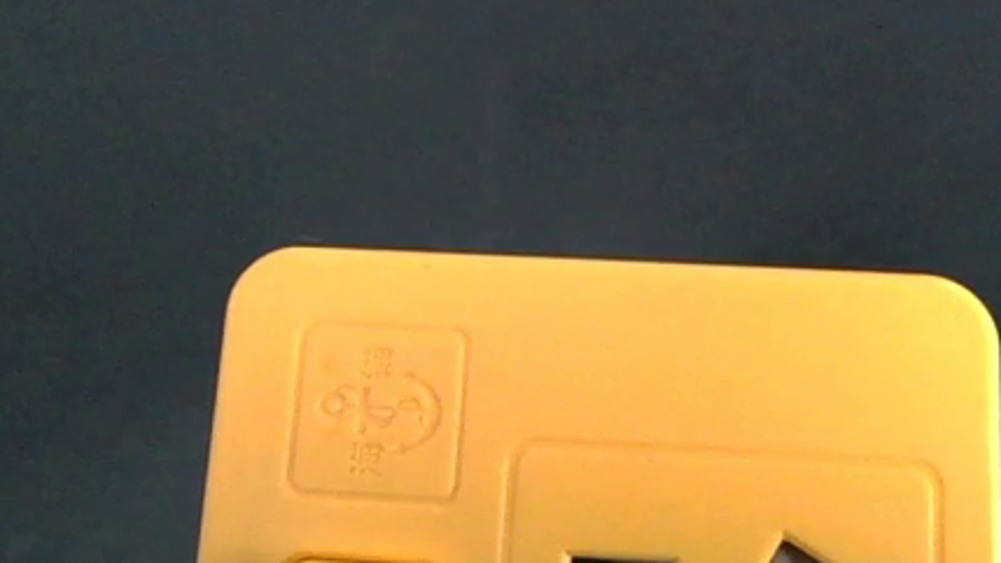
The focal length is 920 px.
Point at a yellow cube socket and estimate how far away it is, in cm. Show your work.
Location: (586, 545)
Edges: (201, 543), (999, 543)
Span in the image = 999 - 201 = 798 px
Physical span ≈ 6.4 cm
Depth = focal length * physical span / span in the image = 920 * 6.4 / 798 = 7.4 cm
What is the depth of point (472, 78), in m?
0.25
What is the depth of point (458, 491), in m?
0.07
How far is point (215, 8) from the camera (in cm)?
23.1
